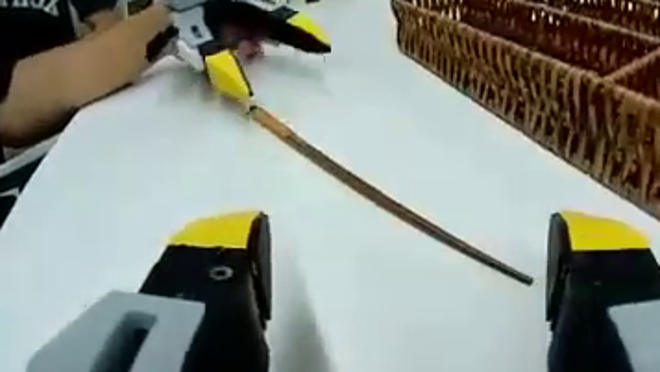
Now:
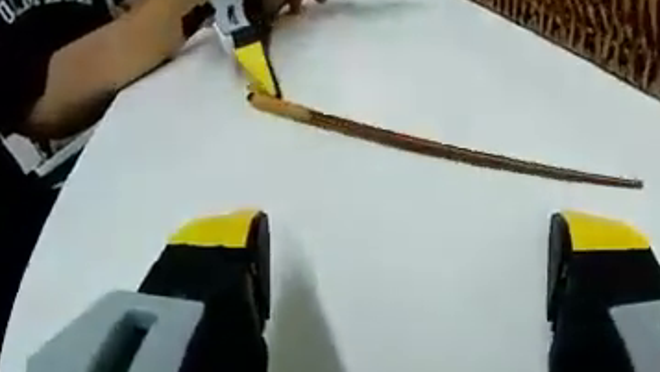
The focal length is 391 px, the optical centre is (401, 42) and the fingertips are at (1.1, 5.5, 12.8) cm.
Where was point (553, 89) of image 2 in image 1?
[481, 155]
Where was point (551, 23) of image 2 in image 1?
[487, 91]
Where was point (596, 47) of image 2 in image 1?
[525, 116]
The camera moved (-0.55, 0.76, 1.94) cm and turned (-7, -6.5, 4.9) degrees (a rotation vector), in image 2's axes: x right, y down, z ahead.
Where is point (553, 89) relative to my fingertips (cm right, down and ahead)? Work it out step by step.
In image 1: (481, 155)
Lens distortion: too large to triangulate
Depth by eye ≈ 19.4 cm
Right of the camera ≈ 8.0 cm
Down from the camera ≈ 2.5 cm
From the fingertips = (right, down, depth) - fingertips = (8.0, 2.5, 19.4) - (1.1, 5.5, 12.8) = (6.9, -3.0, 6.6) cm
Would the fingertips close on that exact spot? no
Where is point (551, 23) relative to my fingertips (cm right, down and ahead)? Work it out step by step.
In image 1: (487, 91)
Lens distortion: too large to triangulate
Depth by eye ≈ 22.5 cm
Right of the camera ≈ 9.2 cm
Down from the camera ≈ -1.2 cm
From the fingertips = (right, down, depth) - fingertips = (9.2, -1.2, 22.5) - (1.1, 5.5, 12.8) = (8.1, -6.7, 9.7) cm
Would the fingertips close on that exact spot? no
